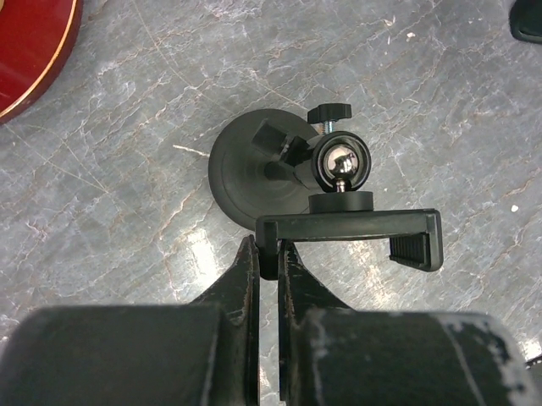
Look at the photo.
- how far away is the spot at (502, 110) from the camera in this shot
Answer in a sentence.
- The camera is separated from the spot at (502, 110) by 33.3cm.
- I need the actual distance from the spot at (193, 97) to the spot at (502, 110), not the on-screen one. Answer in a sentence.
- Taking depth into account, the spot at (193, 97) and the spot at (502, 110) are 30.8cm apart.
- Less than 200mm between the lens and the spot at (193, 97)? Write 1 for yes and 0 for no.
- 0
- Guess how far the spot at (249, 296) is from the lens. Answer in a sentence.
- The camera is separated from the spot at (249, 296) by 8.7cm.
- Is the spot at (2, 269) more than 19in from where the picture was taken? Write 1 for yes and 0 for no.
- 0
